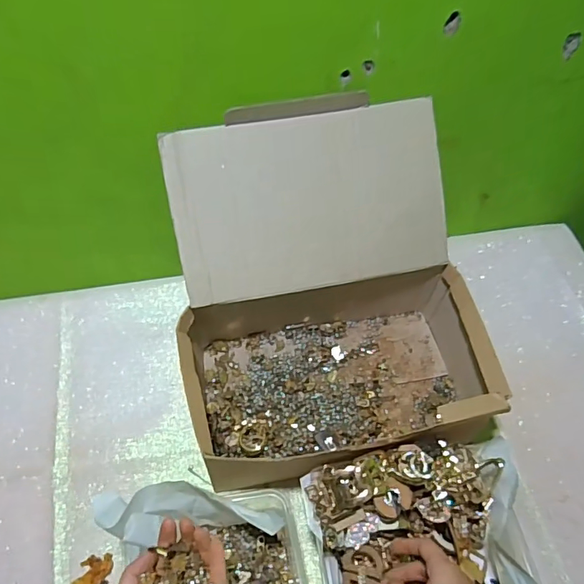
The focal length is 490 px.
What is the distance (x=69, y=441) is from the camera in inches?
21.97

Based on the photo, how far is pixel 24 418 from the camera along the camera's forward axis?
0.578 m

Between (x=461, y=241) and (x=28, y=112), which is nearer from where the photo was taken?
(x=28, y=112)

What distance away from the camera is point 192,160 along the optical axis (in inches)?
22.18

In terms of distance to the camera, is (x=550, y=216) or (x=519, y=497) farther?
(x=550, y=216)

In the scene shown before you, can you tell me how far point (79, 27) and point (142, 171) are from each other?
151 millimetres

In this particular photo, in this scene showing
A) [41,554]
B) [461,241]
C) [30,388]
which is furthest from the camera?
[461,241]

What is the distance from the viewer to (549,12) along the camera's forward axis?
1.855ft

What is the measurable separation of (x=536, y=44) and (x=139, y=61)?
1.401 feet

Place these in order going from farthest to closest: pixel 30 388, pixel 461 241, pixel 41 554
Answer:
pixel 461 241
pixel 30 388
pixel 41 554

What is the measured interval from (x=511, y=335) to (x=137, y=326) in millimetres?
507

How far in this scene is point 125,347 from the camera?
645mm

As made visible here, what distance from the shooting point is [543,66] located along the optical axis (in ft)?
1.997

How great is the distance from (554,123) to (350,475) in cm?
52.0

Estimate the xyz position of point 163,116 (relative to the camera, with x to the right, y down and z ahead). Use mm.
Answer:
(-144, -188, 578)

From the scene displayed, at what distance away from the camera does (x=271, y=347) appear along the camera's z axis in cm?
64.6

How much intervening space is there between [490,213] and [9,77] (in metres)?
0.632

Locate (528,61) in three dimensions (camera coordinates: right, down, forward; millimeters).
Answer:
(265, -250, 603)

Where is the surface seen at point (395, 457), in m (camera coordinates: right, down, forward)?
(0.103, 0.166, 0.463)

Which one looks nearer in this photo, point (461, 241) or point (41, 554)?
point (41, 554)

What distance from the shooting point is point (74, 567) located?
46.7cm

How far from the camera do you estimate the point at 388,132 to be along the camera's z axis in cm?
58.6

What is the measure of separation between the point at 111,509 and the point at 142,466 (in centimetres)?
13.8
